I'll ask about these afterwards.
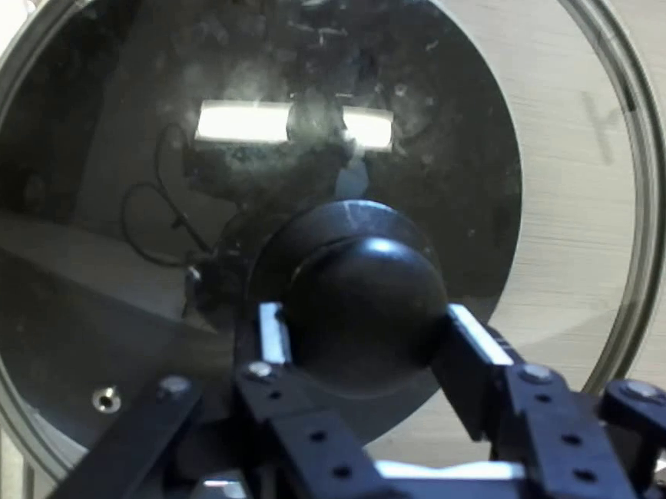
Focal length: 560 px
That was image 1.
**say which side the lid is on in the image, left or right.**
left

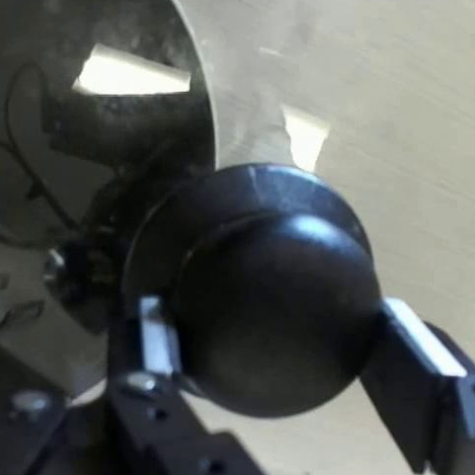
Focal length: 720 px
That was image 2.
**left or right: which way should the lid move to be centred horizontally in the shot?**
right

